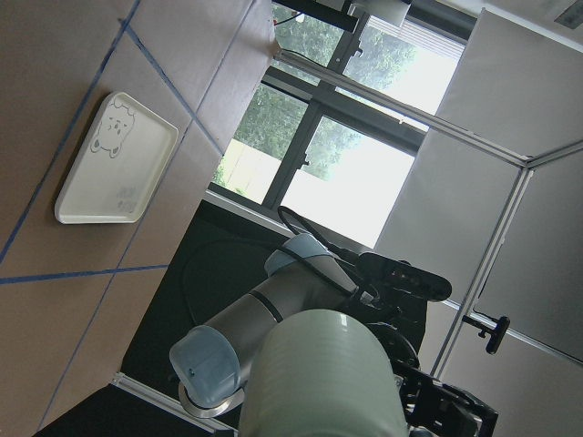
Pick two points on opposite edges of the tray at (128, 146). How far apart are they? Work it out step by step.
Actual size ≈ 22.6 cm
Edges: (91, 222), (147, 108)
Size in the image = √((147 − 91)² + (222 − 108)²) = 127 px
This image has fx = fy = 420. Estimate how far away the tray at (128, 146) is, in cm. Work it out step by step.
Depth = focal length × actual size / size in the image = 420 × 22.6 / 127 = 74.7 cm
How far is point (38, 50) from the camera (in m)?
0.469
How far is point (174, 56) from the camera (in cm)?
77.5
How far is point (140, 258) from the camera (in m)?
1.084
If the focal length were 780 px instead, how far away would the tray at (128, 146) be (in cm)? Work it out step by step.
Depth = focal length × actual size / size in the image = 780 × 22.6 / 127 = 138.8 cm
